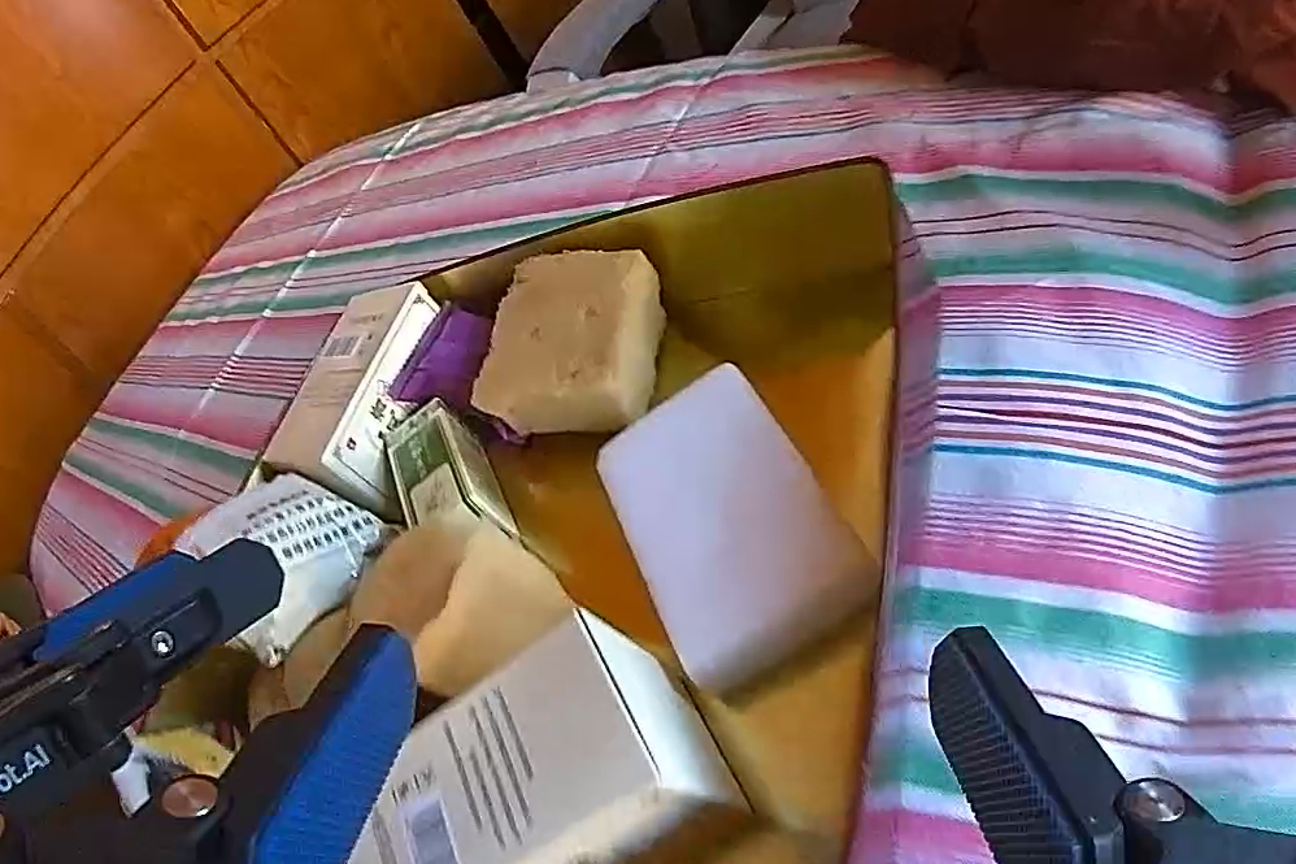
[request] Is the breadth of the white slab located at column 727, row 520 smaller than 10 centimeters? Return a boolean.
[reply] true
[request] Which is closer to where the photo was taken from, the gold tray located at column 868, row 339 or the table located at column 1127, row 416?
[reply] the table
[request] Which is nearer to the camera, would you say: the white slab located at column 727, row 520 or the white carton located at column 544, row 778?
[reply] the white carton
